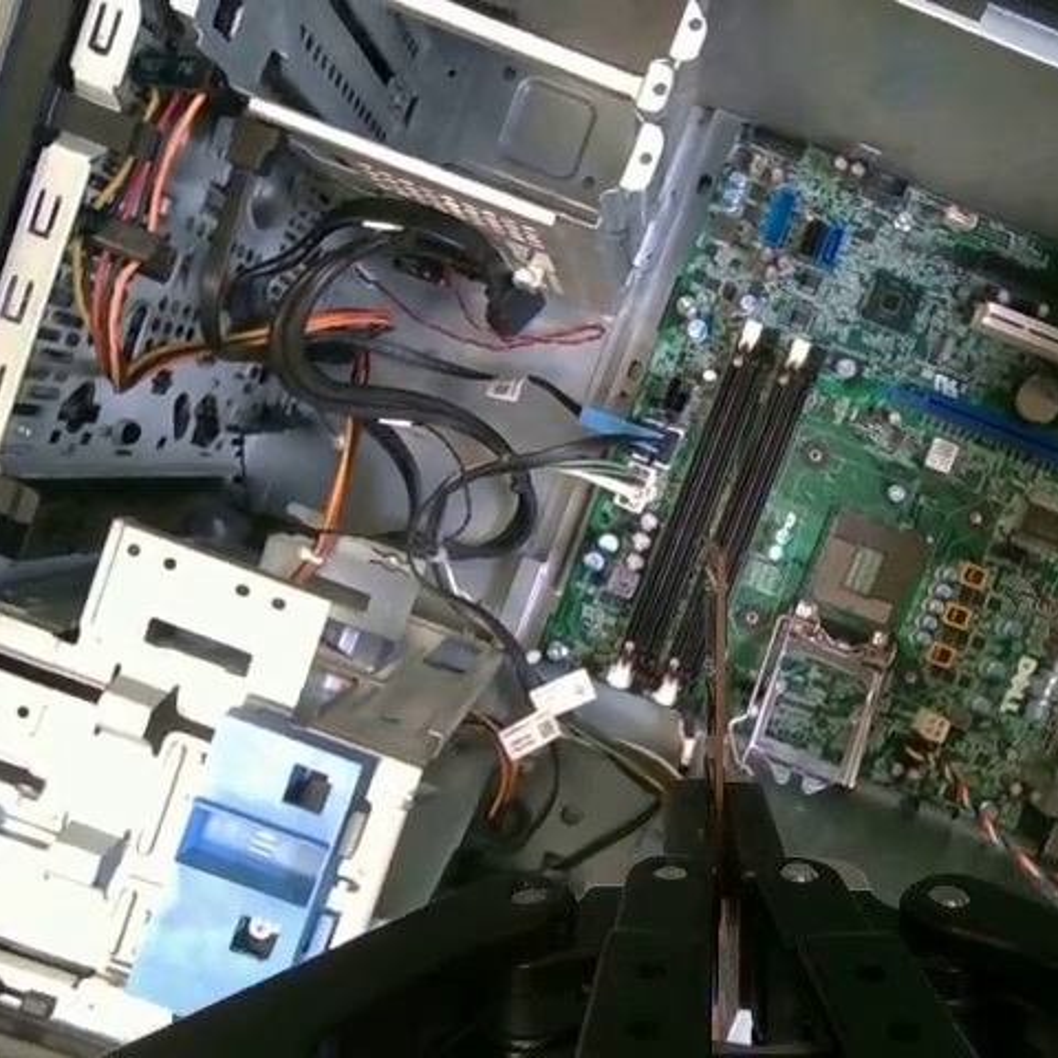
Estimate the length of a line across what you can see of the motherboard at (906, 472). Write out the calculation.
Real size ≈ 24.9 cm
Endpoints: (788, 775), (1004, 223)
Size in pixels = √((1004 − 788)² + (775 − 223)²) = 593 px
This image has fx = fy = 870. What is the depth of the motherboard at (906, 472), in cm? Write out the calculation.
Distance from the camera = focal length × real size / size in pixels = 870 × 24.9 / 593 = 36.5 cm
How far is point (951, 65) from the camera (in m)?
0.272
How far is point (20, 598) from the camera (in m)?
0.237
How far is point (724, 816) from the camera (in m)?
0.144
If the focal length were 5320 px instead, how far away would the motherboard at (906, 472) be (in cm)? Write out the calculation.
Distance from the camera = focal length × real size / size in pixels = 5320 × 24.9 / 593 = 223.4 cm
